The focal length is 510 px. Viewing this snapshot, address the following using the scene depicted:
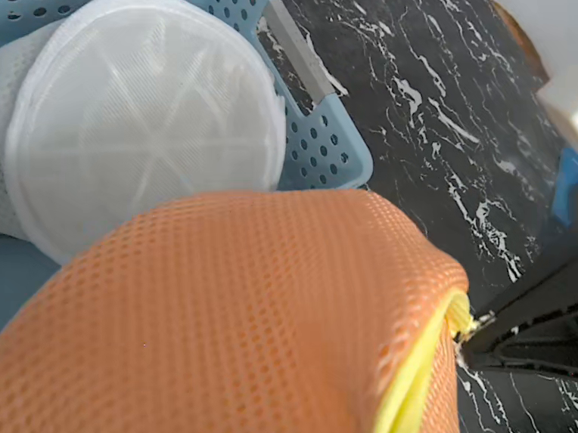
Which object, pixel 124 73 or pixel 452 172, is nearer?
pixel 124 73

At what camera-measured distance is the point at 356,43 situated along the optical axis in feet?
1.70

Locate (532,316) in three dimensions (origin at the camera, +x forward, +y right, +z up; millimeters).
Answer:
(213, 109, -42)

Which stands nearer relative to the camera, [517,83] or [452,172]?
[452,172]

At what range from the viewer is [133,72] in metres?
0.31

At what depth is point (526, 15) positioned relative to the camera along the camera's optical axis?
68.2 cm

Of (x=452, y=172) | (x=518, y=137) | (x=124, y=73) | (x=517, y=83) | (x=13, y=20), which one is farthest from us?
(x=517, y=83)

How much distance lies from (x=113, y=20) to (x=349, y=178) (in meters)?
0.17

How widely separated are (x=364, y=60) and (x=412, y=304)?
1.461 ft

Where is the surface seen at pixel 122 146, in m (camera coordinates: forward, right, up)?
(0.312, -0.091, 0.039)

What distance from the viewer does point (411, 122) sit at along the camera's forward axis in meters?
0.51

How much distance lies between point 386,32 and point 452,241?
234mm

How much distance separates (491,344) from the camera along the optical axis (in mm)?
228

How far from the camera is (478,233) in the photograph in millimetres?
483

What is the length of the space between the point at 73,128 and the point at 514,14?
649 mm

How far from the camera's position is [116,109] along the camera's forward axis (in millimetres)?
306

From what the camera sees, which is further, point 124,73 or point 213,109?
point 213,109

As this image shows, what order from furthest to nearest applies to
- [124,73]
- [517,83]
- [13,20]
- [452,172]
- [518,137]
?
[517,83] > [518,137] > [452,172] > [13,20] > [124,73]

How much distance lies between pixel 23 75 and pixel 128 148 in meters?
0.06

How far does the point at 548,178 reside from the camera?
565 millimetres

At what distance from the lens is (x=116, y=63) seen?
30.1 cm

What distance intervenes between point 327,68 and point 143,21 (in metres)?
0.22

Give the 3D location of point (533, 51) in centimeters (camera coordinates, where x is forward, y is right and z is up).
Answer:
(69.0, 36.6, 23.2)
